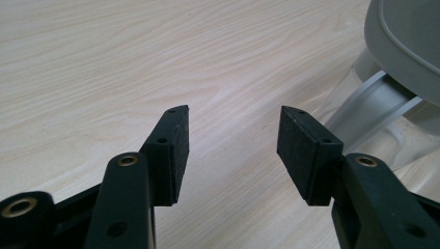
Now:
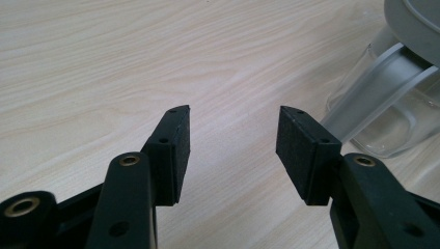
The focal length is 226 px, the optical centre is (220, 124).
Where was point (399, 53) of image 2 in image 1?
[382, 80]
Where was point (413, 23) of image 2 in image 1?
[395, 52]
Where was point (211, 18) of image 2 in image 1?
[192, 32]
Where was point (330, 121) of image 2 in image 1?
hidden
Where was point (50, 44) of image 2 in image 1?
[18, 64]
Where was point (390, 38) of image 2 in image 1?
[372, 63]
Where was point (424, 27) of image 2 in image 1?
[407, 57]
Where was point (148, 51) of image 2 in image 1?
[126, 70]
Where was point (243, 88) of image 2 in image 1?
[226, 108]
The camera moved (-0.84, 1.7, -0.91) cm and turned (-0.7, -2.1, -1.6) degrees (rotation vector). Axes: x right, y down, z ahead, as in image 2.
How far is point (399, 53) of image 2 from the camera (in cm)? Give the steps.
Same point in image 1: (382, 80)
Lens distortion: small
With the camera's turn undone = (382, 80) rotated by (0.7, 2.1, 1.6) degrees = (397, 81)
Parallax in y = 81 - 53 = 28 px
Pixels from centre = 81 - 124 = -43 px
Depth = (focal length · move down - pixels from centre · move ahead) / parallax = (226 · 1.7 - (-43) · (-0.91)) / 28 = (384.2 - 39.13) / 28 = 345.07 / 28 = 12.3 cm
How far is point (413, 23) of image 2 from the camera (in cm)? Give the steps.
Same point in image 1: (395, 52)
Lens distortion: small
With the camera's turn undone = (395, 52) rotated by (0.7, 2.1, 1.6) degrees = (411, 52)
Parallax in y = 52 - 23 = 29 px
Pixels from centre = 52 - 124 = -72 px
Depth = (focal length · move down - pixels from centre · move ahead) / parallax = (226 · 1.7 - (-72) · (-0.91)) / 29 = (384.2 - 65.52) / 29 = 318.68 / 29 = 11.0 cm
